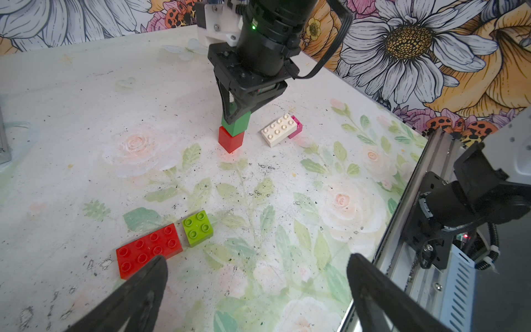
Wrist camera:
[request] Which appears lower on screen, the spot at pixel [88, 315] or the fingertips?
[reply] The spot at pixel [88, 315]
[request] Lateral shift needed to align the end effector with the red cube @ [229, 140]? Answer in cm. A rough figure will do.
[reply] left by 5
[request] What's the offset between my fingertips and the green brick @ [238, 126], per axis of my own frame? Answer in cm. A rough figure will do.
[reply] left by 3 / up by 0 / forward by 22
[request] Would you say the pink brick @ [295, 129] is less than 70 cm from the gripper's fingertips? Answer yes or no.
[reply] Yes
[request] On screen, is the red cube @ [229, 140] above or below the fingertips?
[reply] Above
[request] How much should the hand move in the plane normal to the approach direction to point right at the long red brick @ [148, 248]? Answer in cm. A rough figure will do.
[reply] left by 13 / down by 9
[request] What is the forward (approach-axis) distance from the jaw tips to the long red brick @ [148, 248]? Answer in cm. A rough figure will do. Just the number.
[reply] 9
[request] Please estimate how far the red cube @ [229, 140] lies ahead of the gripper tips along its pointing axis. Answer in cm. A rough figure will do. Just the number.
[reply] 23
